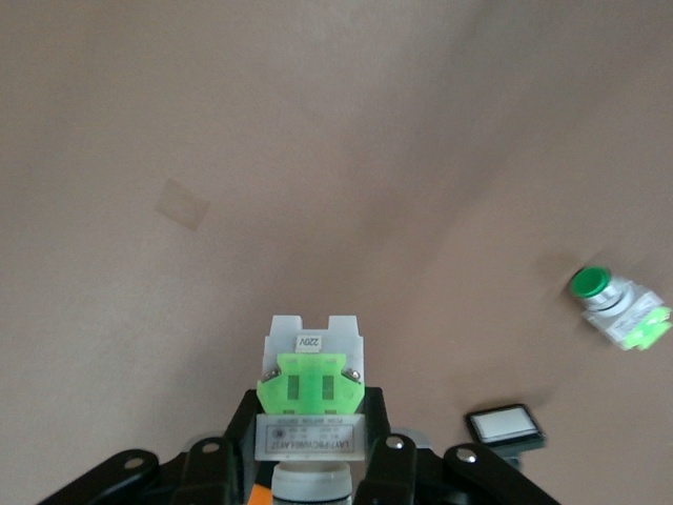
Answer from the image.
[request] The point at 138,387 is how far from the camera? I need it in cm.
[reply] 29.3 cm
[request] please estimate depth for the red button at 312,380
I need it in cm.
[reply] 15.1 cm
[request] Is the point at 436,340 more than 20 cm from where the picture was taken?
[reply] yep
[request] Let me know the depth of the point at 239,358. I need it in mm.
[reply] 292 mm
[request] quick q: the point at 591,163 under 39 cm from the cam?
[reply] yep
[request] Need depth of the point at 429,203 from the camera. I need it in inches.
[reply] 10.6 in
